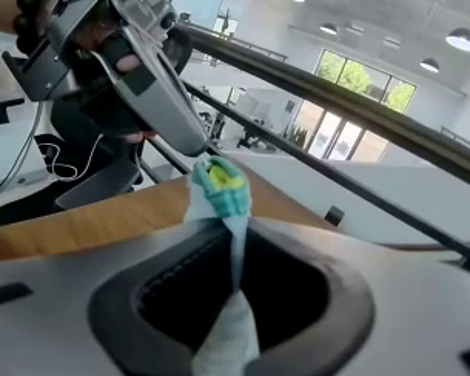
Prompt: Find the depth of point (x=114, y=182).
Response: 549 mm

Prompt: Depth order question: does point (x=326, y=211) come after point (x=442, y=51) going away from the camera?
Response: No

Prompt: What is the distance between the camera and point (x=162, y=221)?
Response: 403 mm

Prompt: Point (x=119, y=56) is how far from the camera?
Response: 127 mm

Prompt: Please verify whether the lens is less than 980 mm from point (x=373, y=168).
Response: No

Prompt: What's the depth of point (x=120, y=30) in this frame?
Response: 118 mm

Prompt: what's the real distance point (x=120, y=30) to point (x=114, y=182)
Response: 491 mm

